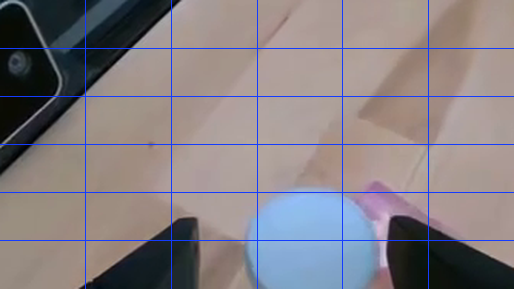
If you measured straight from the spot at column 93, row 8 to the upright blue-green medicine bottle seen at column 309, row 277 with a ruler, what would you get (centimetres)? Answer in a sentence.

The actual distance between the spot at column 93, row 8 and the upright blue-green medicine bottle seen at column 309, row 277 is close to 16.3cm.

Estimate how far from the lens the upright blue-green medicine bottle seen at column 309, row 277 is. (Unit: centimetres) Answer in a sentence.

The upright blue-green medicine bottle seen at column 309, row 277 sits 9.5cm from the camera.

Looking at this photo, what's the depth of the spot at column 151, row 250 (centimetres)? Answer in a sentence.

From the lens, the spot at column 151, row 250 is about 8.6cm away.

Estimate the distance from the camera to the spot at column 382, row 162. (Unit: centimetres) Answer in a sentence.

Measured from the camera, the spot at column 382, row 162 is 18.3cm away.

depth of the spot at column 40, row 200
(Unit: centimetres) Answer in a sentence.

The z-distance from the camera to the spot at column 40, row 200 is 17.2cm.

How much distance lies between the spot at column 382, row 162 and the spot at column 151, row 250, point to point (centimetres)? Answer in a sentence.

The distance separating the spot at column 382, row 162 and the spot at column 151, row 250 is roughly 11.6cm.

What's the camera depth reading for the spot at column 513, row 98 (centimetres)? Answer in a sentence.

In this image, the depth of the spot at column 513, row 98 is roughly 20.2cm.

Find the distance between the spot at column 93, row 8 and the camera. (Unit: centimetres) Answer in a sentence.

Seen from the camera, the spot at column 93, row 8 lies at a depth of 21.1cm.

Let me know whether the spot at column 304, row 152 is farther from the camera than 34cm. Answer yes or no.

no

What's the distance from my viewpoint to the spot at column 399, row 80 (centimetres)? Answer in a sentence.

The range from the camera to the spot at column 399, row 80 is 20.7cm.

